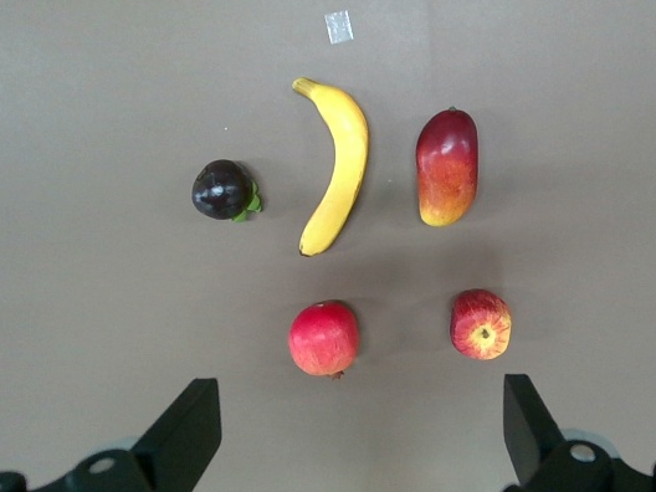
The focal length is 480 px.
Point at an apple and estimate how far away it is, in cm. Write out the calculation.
Pixel: (481, 323)
Endpoints: (475, 358), (486, 289)
Size in pixels = √((486 − 475)² + (358 − 289)²) = 70 px
True size ≈ 7.4 cm
Depth = focal length × true size / size in pixels = 480 × 7.4 / 70 = 50.7 cm
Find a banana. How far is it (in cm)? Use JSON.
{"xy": [343, 116], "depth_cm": 48.7}
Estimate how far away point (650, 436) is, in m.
0.602
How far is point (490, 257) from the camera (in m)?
0.550
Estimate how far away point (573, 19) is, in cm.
48.9
